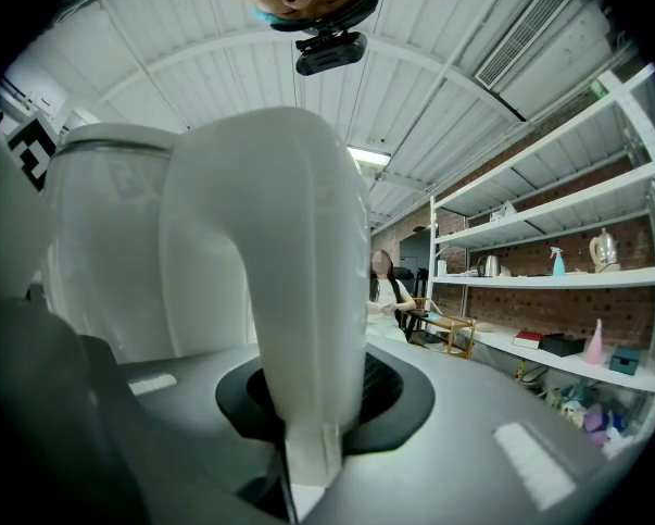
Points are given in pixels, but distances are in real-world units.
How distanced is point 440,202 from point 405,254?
1188mm

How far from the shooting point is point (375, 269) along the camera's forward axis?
4.569 ft

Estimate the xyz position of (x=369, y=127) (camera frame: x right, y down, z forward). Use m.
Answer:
(0.540, -1.733, 1.701)

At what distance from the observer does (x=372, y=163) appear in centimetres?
241.3

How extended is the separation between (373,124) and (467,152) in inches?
56.34

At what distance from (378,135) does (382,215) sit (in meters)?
2.902

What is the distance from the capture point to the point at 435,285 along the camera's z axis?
223.7 centimetres

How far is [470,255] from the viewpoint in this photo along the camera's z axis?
1611 millimetres

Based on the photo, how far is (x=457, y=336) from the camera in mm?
1321

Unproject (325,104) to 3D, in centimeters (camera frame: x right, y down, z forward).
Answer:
(-3.9, -184.3, 145.9)

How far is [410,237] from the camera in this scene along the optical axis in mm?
2463

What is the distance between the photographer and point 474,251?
1.562 m

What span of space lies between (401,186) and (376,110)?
146.2 centimetres

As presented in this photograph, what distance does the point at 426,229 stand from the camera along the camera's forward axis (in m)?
2.088

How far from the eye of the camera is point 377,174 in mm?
2212

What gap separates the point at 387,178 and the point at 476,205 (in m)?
1.604

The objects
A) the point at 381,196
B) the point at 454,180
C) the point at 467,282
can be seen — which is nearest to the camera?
the point at 467,282

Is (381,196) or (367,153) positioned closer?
(367,153)

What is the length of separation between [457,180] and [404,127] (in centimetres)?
110.1

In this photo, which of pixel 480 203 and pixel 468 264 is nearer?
pixel 480 203

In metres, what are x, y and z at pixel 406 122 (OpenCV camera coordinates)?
(0.953, -1.685, 1.473)

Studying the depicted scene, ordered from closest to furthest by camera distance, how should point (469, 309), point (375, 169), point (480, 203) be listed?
point (480, 203)
point (469, 309)
point (375, 169)
